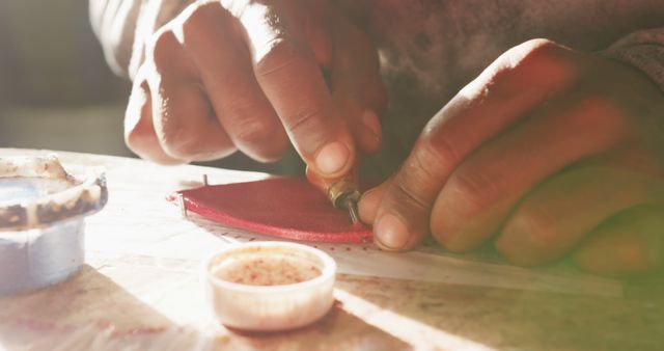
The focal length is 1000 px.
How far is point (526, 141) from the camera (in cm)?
42.4
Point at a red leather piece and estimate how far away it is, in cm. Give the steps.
Location: (276, 211)
Edge pixels: (170, 196), (369, 227)
Apparent size = √((369 - 170)² + (227 - 196)²) = 201 px
Physical size ≈ 9.9 cm
Depth = focal length × physical size / apparent size = 1000 × 9.9 / 201 = 49.3 cm
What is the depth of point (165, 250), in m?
0.450
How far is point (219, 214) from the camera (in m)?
0.483
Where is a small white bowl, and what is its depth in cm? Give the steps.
Location: (275, 298)
Edge pixels: (203, 287), (333, 284)
Apparent size = √((333 - 203)² + (287 - 284)²) = 130 px
Physical size ≈ 4.9 cm
Depth = focal length × physical size / apparent size = 1000 × 4.9 / 130 = 37.7 cm
